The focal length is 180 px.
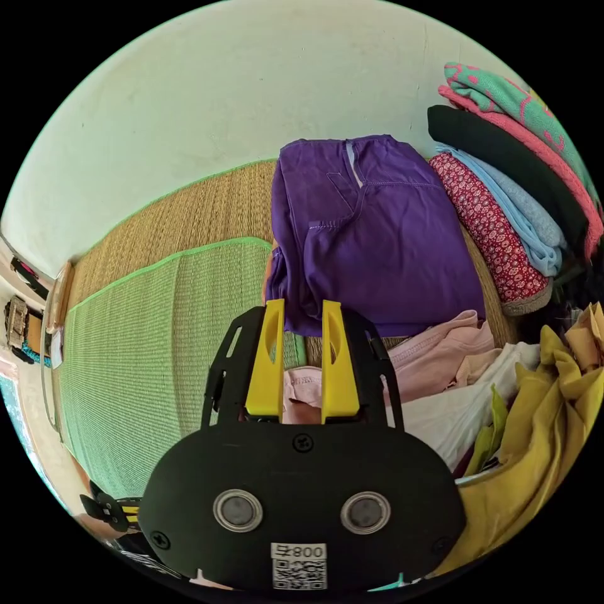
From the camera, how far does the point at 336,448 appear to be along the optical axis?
0.141 ft

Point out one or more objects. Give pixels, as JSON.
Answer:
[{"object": "purple vest", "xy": [377, 245]}, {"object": "wall", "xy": [251, 82]}]
